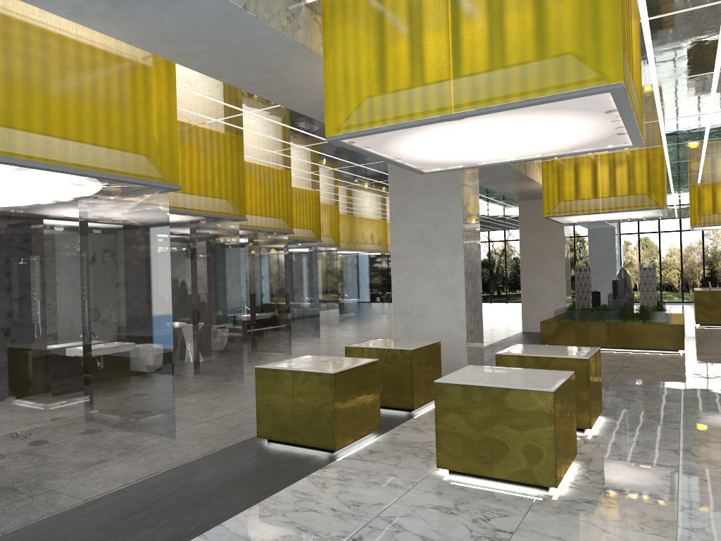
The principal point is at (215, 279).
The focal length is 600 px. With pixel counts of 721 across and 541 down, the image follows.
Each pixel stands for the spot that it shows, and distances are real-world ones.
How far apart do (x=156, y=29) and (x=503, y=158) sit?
5.52 m

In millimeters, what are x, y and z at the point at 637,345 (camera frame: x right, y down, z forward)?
(12476, 1942, 17730)

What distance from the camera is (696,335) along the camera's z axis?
21578 mm

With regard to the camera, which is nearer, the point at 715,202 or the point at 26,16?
the point at 26,16

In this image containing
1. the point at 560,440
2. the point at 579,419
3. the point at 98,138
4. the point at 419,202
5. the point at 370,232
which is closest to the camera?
the point at 560,440

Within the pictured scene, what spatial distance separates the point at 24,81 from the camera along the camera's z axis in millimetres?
7183

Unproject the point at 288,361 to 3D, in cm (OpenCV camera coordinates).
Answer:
(113, 127, 927)

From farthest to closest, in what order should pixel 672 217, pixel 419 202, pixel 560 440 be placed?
pixel 672 217, pixel 419 202, pixel 560 440

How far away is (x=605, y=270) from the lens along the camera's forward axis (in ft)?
137

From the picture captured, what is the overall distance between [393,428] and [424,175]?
6.26m

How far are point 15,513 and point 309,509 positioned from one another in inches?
123

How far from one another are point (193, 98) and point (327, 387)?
6201 mm

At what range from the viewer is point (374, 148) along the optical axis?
805 centimetres

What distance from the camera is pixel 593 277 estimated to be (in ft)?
138

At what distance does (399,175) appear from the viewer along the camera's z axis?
1367 cm

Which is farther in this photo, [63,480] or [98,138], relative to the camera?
[98,138]

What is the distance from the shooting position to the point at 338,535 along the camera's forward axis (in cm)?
568

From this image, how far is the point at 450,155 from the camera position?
8.66 meters

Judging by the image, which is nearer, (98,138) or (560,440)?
(560,440)

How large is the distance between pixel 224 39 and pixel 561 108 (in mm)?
3837

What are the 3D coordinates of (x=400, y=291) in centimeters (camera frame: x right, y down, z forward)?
(425, 28, 1370)

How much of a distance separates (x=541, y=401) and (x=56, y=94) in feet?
22.0

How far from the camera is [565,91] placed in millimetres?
5848
